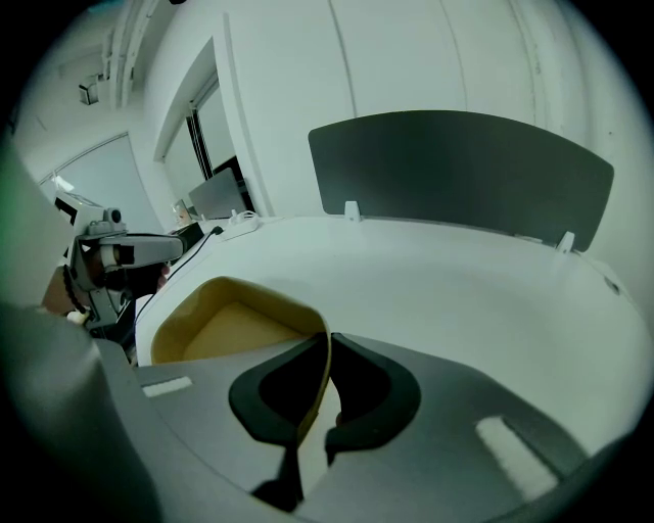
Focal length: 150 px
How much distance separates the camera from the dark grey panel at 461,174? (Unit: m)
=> 0.232
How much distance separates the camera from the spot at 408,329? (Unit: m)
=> 0.163
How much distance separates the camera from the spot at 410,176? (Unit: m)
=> 0.290
